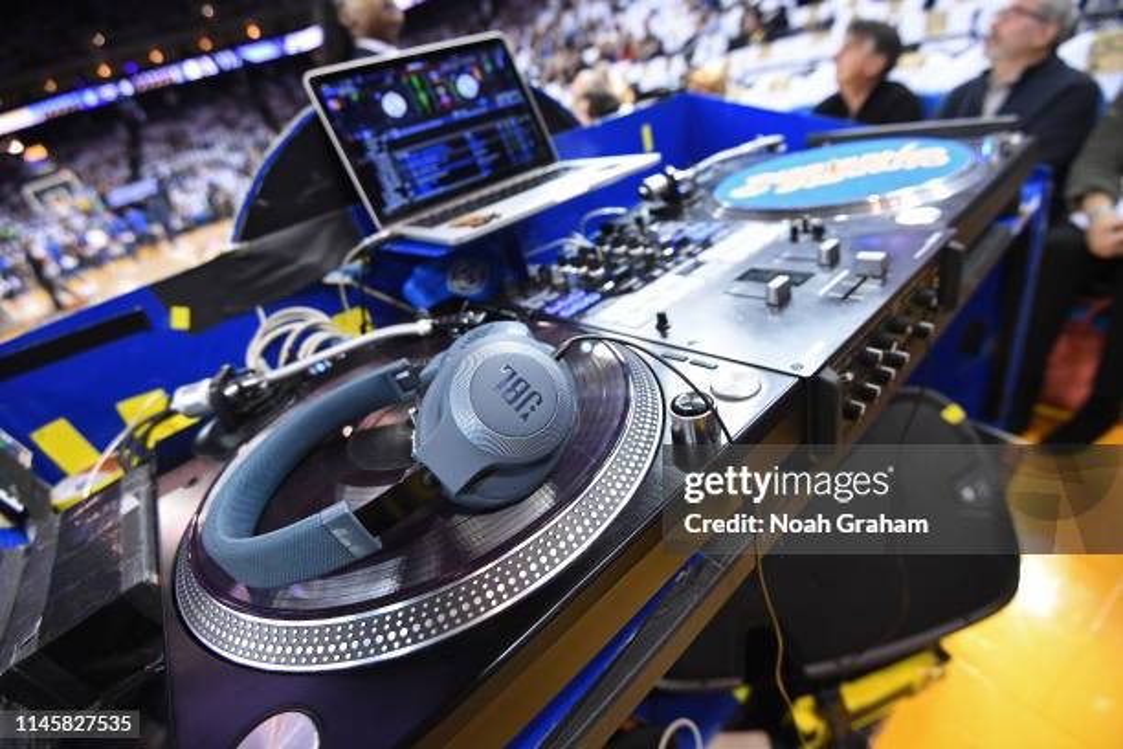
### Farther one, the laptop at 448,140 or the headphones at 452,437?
the laptop

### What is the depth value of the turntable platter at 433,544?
36.8 centimetres

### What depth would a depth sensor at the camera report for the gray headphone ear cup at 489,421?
35.4 centimetres

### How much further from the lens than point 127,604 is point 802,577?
28.2 centimetres

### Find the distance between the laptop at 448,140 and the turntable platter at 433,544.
50.0 centimetres

